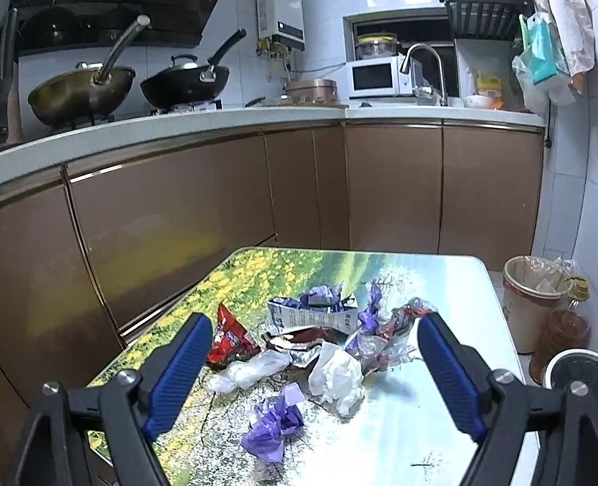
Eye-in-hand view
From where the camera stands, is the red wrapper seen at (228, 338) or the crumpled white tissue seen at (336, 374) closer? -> the crumpled white tissue
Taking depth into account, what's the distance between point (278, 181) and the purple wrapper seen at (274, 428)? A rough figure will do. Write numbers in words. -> seven hundred sixty millimetres
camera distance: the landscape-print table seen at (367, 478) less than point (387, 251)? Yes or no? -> yes
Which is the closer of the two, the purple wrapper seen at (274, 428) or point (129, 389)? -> point (129, 389)
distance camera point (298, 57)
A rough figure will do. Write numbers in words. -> one thousand seven hundred sixty millimetres
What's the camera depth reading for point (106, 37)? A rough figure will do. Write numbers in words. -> seven hundred twenty-one millimetres
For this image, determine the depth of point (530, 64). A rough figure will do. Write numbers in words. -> six hundred fifty-two millimetres
